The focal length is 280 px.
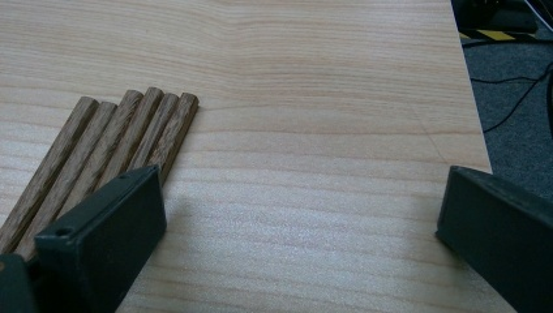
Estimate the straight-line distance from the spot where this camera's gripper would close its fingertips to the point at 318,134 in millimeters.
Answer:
17

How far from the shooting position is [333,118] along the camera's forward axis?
117mm

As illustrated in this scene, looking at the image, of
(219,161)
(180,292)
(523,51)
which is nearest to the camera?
(180,292)

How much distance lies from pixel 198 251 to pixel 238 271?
0.015 m

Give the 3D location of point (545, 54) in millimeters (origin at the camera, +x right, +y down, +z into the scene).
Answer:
(911, -345, 952)

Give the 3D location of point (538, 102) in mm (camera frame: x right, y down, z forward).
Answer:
(807, -166, 865)

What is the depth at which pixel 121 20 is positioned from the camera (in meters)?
0.145

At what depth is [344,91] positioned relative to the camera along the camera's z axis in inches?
4.83

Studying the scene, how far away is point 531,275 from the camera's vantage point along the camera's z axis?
5.9 cm

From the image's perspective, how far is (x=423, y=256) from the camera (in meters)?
0.092

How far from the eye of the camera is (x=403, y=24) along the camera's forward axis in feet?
0.467

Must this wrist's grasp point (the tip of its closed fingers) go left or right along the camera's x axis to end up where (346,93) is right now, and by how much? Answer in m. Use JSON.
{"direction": "right", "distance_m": 0.022}

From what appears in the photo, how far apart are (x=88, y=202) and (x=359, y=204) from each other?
0.265 ft

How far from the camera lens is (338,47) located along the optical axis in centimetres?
13.5

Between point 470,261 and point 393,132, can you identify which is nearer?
point 470,261

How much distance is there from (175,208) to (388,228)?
7.4 cm

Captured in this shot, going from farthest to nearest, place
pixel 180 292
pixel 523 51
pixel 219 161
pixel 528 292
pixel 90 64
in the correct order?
pixel 523 51 > pixel 90 64 > pixel 219 161 > pixel 180 292 > pixel 528 292

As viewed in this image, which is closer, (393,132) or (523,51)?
(393,132)

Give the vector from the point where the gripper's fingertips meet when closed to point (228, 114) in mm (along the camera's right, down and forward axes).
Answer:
(-28, -24, 6)

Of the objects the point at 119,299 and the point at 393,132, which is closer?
the point at 119,299

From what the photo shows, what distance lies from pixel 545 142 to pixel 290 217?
3.421 ft

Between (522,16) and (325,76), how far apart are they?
1.325 meters

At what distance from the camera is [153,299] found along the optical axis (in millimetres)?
87

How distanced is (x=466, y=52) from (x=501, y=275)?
44.99 inches

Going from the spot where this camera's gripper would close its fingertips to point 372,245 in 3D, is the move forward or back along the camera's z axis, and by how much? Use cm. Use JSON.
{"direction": "back", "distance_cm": 1.9}

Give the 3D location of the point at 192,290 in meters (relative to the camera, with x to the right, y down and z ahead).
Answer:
(-0.026, 0.042, 0.088)

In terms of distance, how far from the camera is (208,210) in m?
0.100
